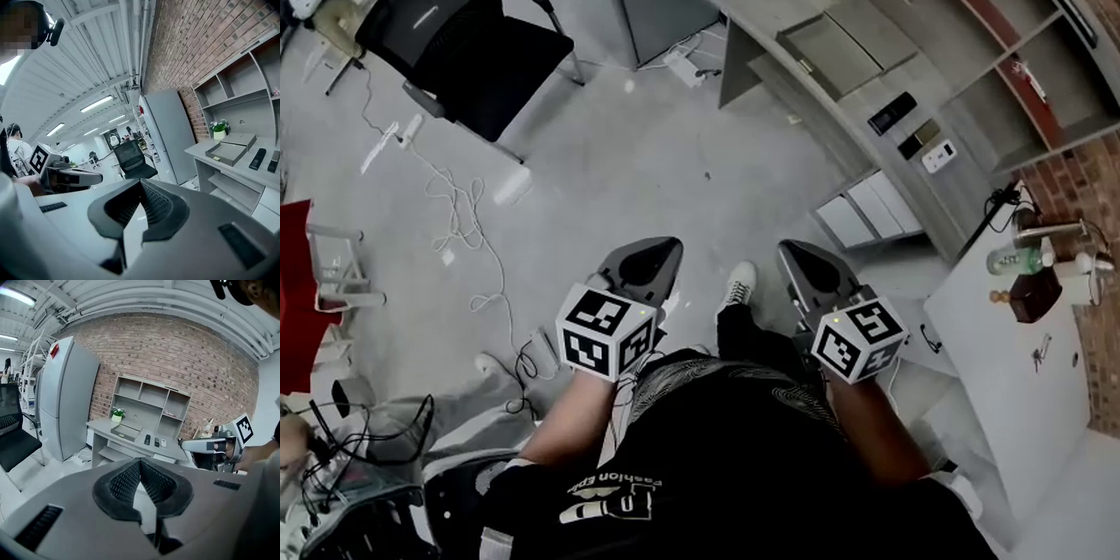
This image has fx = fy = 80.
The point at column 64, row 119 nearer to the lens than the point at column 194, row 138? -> No.
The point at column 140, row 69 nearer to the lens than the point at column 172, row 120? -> No.
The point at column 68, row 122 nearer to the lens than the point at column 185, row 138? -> No.
